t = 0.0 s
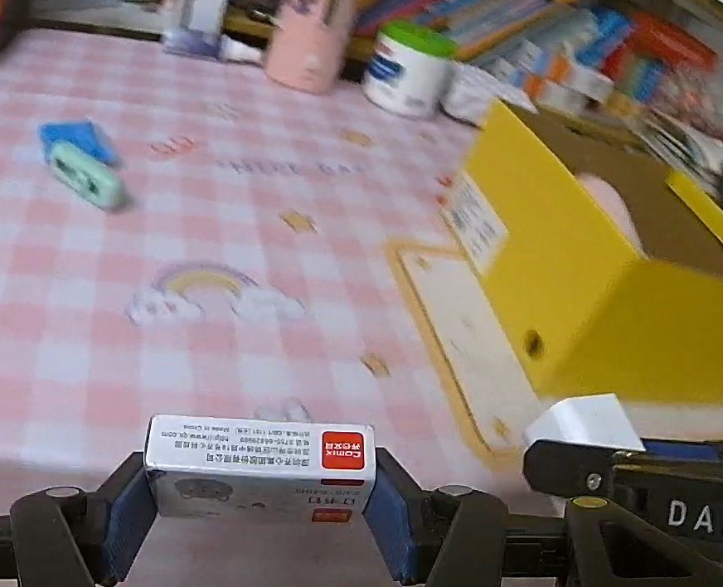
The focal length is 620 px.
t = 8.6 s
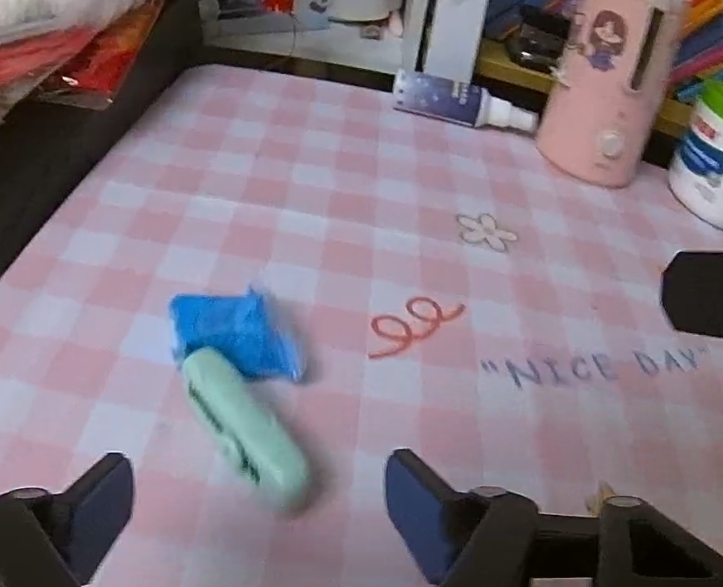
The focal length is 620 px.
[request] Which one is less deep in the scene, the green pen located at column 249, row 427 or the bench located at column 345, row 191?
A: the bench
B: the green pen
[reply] B
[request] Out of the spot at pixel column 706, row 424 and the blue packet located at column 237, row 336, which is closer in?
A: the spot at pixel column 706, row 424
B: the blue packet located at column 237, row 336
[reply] B
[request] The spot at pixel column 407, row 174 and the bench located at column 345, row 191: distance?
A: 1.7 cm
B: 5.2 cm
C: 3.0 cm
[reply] B
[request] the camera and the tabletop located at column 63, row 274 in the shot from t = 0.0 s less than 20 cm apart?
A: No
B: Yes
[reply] A
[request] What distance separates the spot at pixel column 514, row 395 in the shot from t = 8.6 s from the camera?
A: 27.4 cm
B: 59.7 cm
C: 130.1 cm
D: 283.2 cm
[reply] A
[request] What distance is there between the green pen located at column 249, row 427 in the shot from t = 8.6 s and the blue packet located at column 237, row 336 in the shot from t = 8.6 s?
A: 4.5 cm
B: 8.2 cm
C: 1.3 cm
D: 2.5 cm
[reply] A
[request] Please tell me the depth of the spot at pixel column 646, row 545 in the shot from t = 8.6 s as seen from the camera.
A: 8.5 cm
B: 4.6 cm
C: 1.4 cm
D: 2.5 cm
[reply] A
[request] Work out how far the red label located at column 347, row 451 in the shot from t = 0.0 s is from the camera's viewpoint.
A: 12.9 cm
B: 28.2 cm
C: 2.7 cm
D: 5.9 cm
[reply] A
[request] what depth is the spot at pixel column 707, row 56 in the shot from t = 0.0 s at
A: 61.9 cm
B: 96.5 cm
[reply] B
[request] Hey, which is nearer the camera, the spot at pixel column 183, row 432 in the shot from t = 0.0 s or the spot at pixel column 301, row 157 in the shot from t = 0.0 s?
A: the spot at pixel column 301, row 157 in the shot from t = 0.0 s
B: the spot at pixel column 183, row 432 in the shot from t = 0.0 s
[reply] B
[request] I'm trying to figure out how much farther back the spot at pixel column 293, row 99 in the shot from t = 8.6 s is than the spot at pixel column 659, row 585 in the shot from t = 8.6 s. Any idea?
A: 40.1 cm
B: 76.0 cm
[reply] A
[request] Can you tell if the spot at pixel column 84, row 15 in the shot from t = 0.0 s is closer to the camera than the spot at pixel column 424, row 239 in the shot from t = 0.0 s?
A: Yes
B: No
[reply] B
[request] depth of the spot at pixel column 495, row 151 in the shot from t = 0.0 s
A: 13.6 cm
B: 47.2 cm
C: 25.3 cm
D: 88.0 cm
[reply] B
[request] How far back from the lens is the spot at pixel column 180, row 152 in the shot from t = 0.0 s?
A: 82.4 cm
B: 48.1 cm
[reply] B
